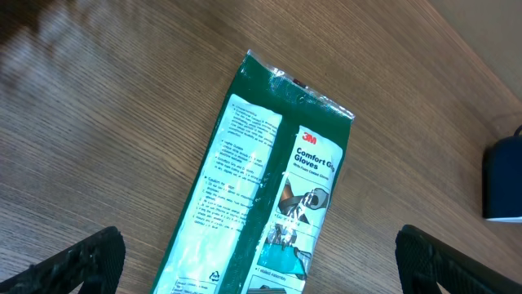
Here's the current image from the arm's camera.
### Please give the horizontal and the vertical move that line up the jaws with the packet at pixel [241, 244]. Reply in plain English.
The horizontal and vertical correction to target the packet is 1.6 centimetres left and 9.8 centimetres down.

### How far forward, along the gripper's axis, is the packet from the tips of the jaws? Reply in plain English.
Along the gripper's pointing direction, the packet lies ahead of the fingertips by 9.2 centimetres.

